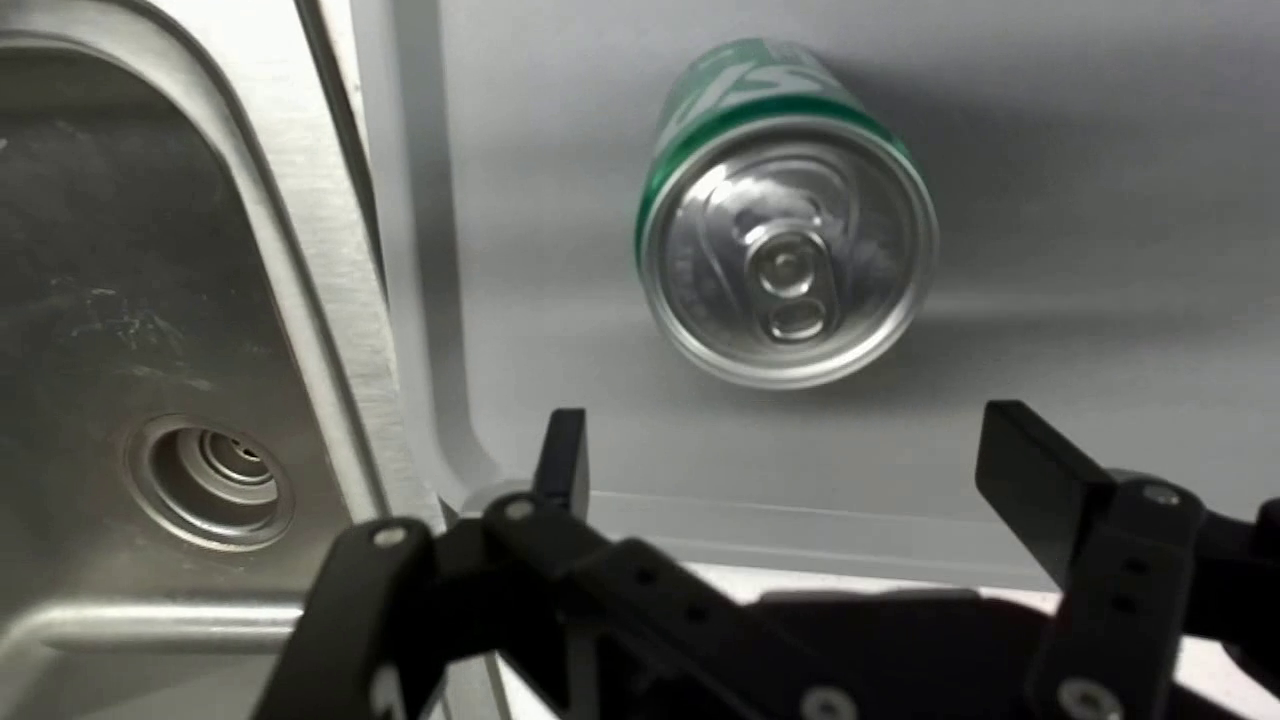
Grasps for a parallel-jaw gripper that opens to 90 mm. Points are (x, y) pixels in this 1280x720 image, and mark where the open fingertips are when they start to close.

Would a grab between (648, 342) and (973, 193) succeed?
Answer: Yes

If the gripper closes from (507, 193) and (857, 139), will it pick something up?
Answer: No

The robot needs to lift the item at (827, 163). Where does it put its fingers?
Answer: [[604, 264], [953, 153]]

